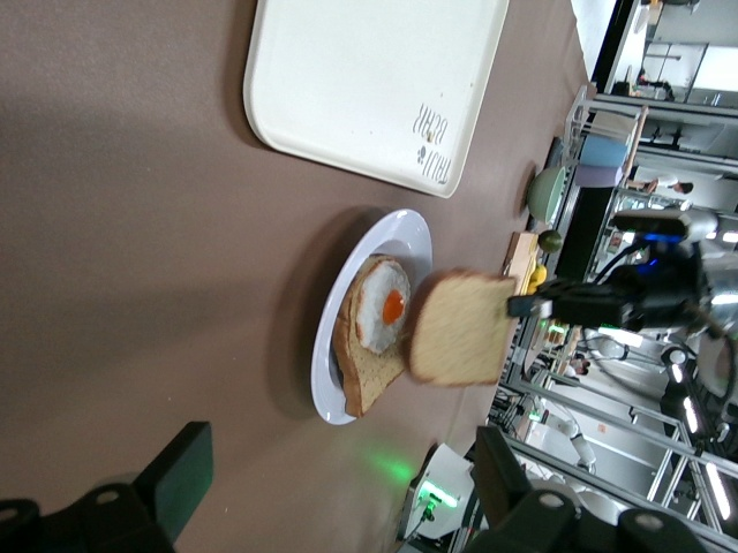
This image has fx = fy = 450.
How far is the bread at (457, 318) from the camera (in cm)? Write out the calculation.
Real size ≈ 13.6 cm
Opposite edges: (447, 385), (466, 269)
Size in the image = √((466 − 447)² + (385 − 269)²) = 118 px
Depth = focal length × real size / size in the image = 450 × 13.6 / 118 = 51.9 cm
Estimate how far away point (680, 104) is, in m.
1.224
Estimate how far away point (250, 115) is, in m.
0.253
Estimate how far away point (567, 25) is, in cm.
87.8
